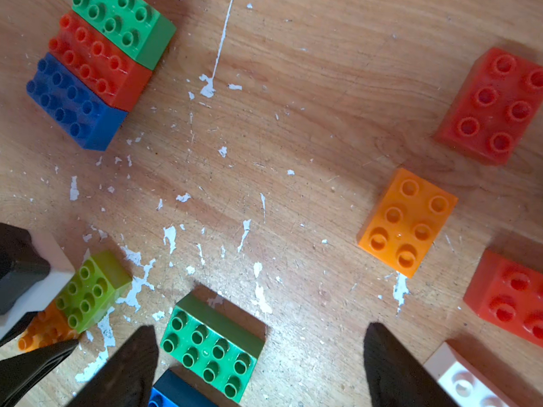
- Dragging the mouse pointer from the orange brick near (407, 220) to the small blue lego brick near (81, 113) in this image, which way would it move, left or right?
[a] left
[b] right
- a
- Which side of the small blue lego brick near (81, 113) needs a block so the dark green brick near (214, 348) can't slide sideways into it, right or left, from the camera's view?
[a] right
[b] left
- a
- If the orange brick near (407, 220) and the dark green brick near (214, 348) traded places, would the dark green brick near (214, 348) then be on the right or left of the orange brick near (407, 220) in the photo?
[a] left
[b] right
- b
